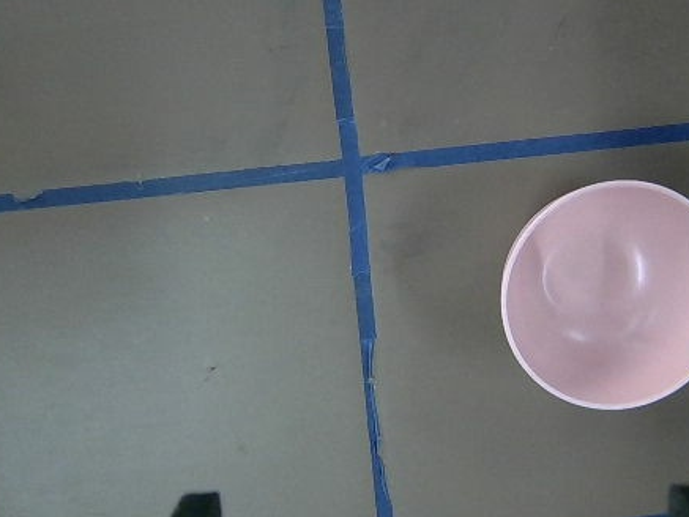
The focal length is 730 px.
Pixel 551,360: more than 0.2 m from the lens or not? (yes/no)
Yes
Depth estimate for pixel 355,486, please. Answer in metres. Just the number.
0.444
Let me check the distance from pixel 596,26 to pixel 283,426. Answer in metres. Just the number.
0.289
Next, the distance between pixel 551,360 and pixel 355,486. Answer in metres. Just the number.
0.140
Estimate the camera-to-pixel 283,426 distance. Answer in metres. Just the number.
0.437
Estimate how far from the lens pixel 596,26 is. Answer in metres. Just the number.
0.390
